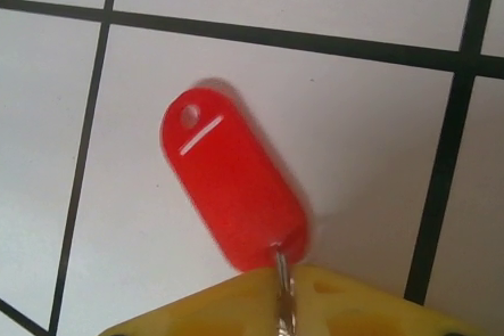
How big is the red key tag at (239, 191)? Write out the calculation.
Physical size ≈ 4.4 cm
Endpoints: (180, 95), (274, 248)
Apparent size = √((274 − 180)² + (248 − 95)²) = 180 px
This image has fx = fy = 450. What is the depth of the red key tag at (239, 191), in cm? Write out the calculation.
Distance from the camera = focal length × physical size ÷ apparent size = 450 × 4.4 ÷ 180 = 11.0 cm
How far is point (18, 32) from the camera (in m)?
0.152
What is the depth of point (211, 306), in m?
0.072
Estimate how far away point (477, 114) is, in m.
0.083
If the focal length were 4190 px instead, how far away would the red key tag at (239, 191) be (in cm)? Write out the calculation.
Distance from the camera = focal length × physical size ÷ apparent size = 4190 × 4.4 ÷ 180 = 102.4 cm
